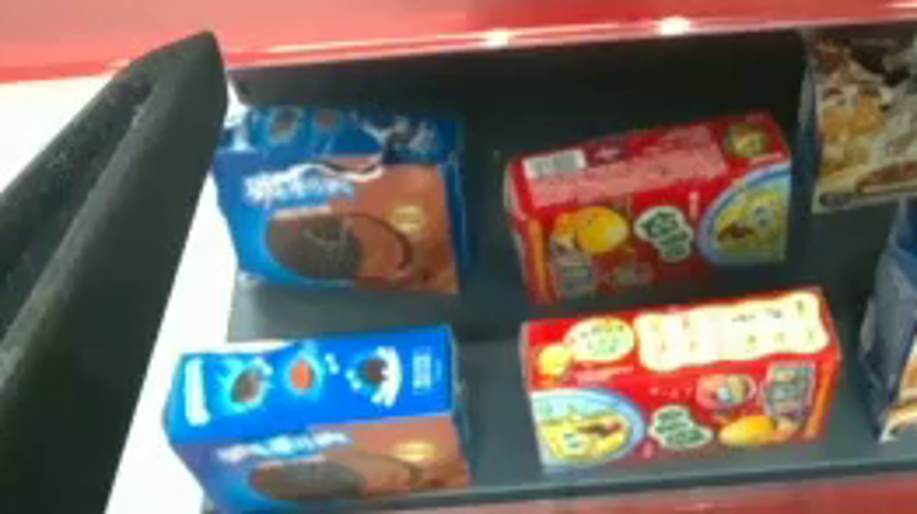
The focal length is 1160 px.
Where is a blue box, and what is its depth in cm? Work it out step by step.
Location: (309, 417)
Opposite edges: (170, 437), (456, 405)
Span in the image = sqrt((456 - 170)**2 + (437 - 405)**2) = 288 px
Actual span ~ 12.0 cm
Distance = focal length * actual span / span in the image = 1160 * 12.0 / 288 = 48.3 cm
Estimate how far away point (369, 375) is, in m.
0.490
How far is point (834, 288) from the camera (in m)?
0.570
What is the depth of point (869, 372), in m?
0.533
